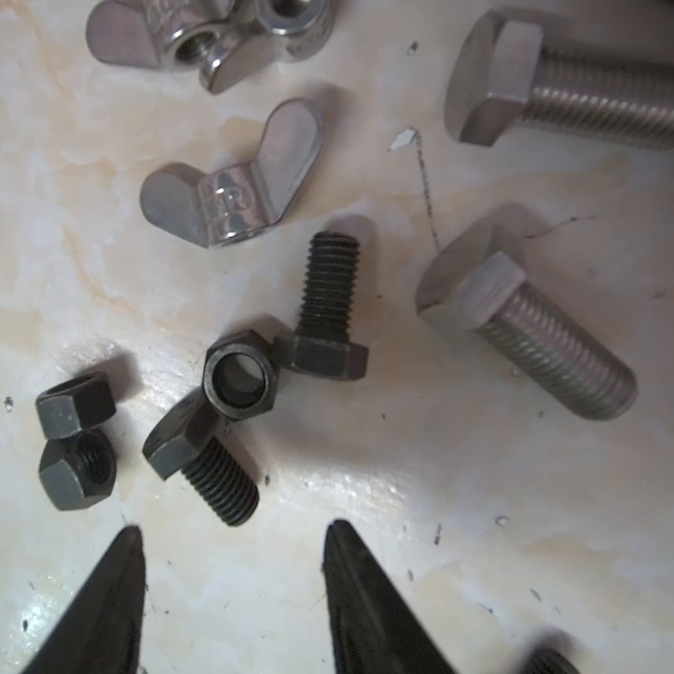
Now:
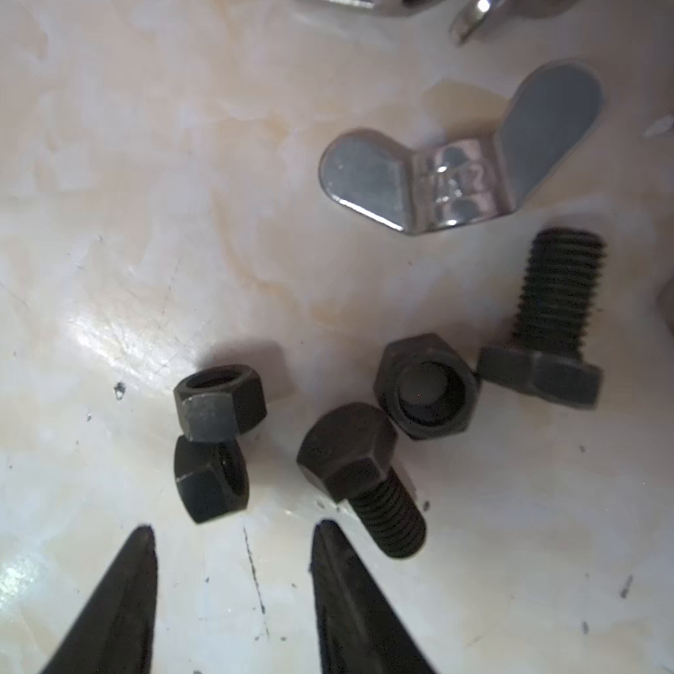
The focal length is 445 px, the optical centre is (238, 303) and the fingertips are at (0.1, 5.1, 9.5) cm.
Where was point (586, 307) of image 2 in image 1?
[349, 296]
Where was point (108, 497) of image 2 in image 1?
[9, 499]
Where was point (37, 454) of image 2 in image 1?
out of view
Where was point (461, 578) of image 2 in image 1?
[302, 540]
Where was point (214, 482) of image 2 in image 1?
[68, 473]
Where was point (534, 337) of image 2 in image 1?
[311, 325]
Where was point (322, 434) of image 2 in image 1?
[162, 424]
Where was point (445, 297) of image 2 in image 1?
[258, 297]
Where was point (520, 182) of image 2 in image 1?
[276, 197]
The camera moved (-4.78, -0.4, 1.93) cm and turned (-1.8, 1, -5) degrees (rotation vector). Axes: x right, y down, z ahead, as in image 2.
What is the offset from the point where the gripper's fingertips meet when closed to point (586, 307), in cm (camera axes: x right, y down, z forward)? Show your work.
Match in image 1: (349, 296)
Lens distortion: small
Corrected for the turn = (349, 296) rotated by (1.8, -1, 5) degrees = (342, 291)
Parallax in x = 342 - 586 = -244 px
Pixels from centre = 342 - 238 = 104 px
Depth = (focal length * move right - pixels from centre * move ahead) / parallax = (445 * (-4.78) - 104 * 1.93) / (-244) = (-2127.1 - 200.72) / (-244) = -2327.82 / (-244) = 9.5 cm
Right of the camera = (x - centre x) * depth / focal length = (586 - 238) * 9.5 / 445 = 7.4 cm
Down from the camera = (y - centre y) * depth / focal length = (307 - 303) * 9.5 / 445 = 0.1 cm
From the fingertips = (right, down, depth) - fingertips = (7.4, 0.1, 9.5) - (0.1, 5.1, 9.5) = (7.3, -5.0, 0.0) cm
Between the fingers? no
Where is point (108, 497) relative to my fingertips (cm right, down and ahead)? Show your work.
Match in image 1: (9, 499)
Lens distortion: small
Corrected for the turn = (9, 499) rotated by (1.8, -1, 5) degrees = (-14, 463)
Parallax in x = -14 - 108 = -122 px
Pixels from centre = -14 - 238 = -252 px
Depth = (focal length * move right - pixels from centre * move ahead) / parallax = (445 * (-4.78) - (-252) * 1.93) / (-122) = (-2127.1 - (-486.36)) / (-122) = -1640.74 / (-122) = 13.4 cm
Right of the camera ~ -3.9 cm
Down from the camera ~ 5.5 cm
From the fingertips = (right, down, depth) - fingertips = (-3.9, 5.5, 13.4) - (0.1, 5.1, 9.5) = (-4.0, 0.4, 3.9) cm
Between the fingers? no
